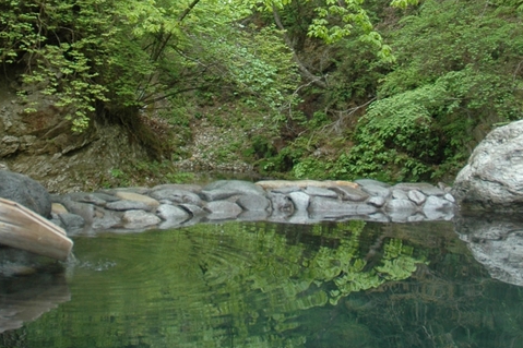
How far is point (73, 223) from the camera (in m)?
7.590
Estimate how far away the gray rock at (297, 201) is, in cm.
968.8
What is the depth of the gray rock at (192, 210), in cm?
883.6
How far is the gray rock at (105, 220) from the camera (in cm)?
800.0
